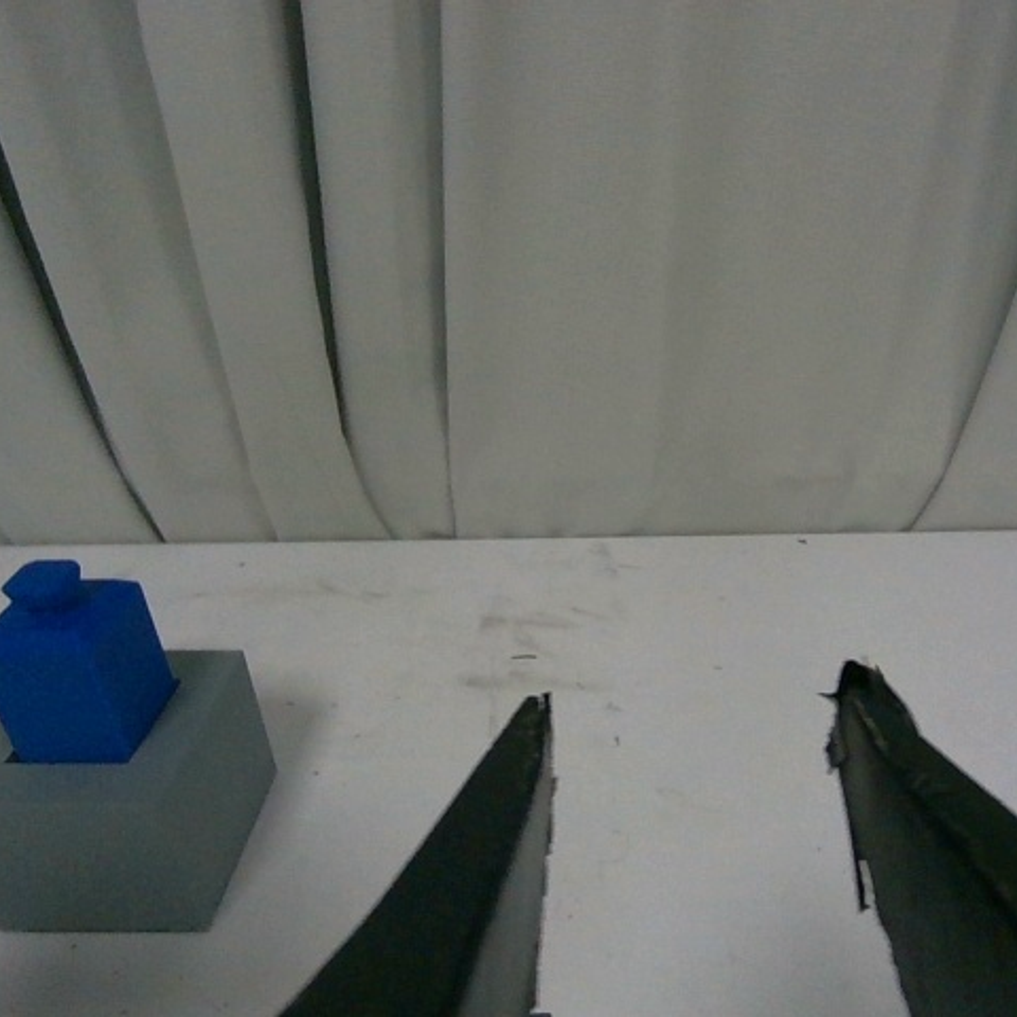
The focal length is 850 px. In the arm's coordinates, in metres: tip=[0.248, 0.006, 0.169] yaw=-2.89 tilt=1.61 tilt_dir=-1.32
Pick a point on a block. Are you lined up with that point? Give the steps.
Block: pixel (75, 846)
Where the gripper would land if lowered straight down: below the image
Error right in the image ≈ -0.208 m
Error up in the image ≈ 0.147 m
Image right, in the arm's axes = (cos(yaw), sin(yaw)) = (cos(-2.89), sin(-2.89)) = (-0.969, -0.249)
Image up, in the arm's axes = (-sin(yaw), cos(yaw)) = (0.249, -0.969)
Move = error right * image right + error up * image up = -0.208 * (-0.969, -0.249) + 0.147 * (0.249, -0.969) = (0.238, -0.091) m
Goal = tip + move = (0.248, 0.006) + (0.238, -0.091) = (0.486, -0.085) m
Length of the move = sqrt(0.238^2 + (-0.091)^2) = 0.255 m
Lined up (within 0.02 m)? 0.255 >= 0.02, so no
